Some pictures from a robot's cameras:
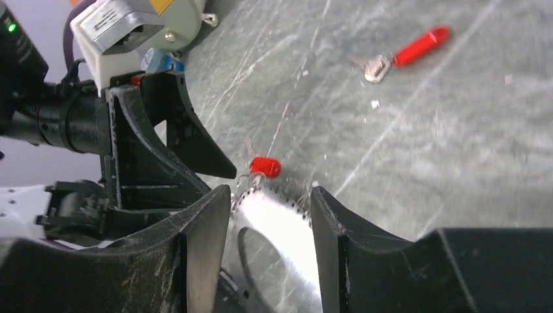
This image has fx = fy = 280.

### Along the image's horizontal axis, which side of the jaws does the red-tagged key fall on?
right

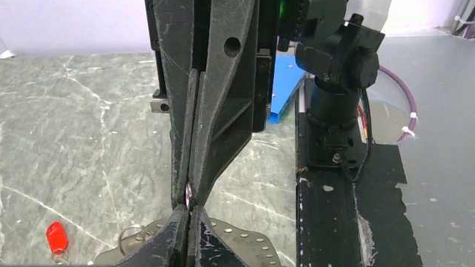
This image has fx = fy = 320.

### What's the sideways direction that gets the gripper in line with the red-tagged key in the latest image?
left

